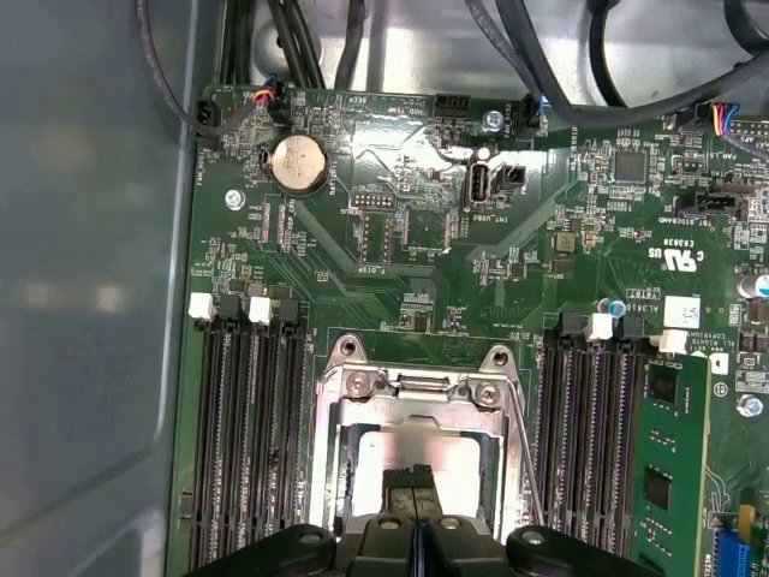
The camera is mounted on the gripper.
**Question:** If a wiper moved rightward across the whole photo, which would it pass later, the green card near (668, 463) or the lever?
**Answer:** the green card

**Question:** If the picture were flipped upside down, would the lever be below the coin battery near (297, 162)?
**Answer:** no

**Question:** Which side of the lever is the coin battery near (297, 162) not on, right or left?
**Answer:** right

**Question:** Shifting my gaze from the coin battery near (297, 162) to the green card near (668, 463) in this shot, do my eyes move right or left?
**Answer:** right

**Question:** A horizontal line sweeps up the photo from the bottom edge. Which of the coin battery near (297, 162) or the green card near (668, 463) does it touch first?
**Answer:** the green card

